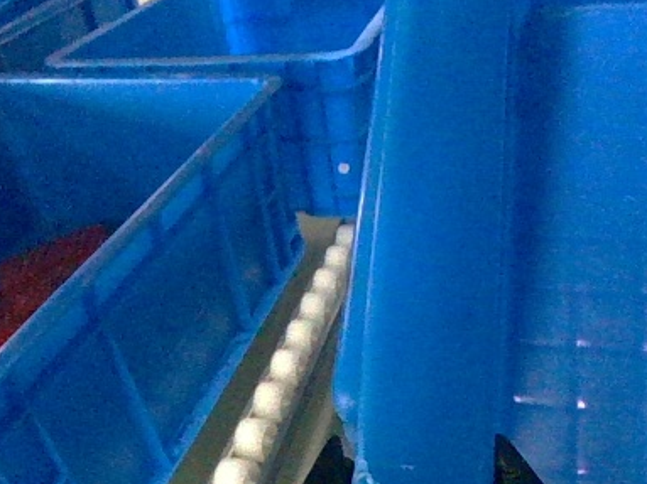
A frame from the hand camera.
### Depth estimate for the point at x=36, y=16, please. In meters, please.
Roughly 0.851 metres.

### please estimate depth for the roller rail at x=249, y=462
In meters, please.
About 0.444 metres.

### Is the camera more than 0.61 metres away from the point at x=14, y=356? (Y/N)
N

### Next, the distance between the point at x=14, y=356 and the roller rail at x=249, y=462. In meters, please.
The distance is about 0.196 metres.

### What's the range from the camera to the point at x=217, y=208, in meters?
0.471 metres.

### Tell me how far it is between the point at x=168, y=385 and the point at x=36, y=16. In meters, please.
About 0.605 metres apart.

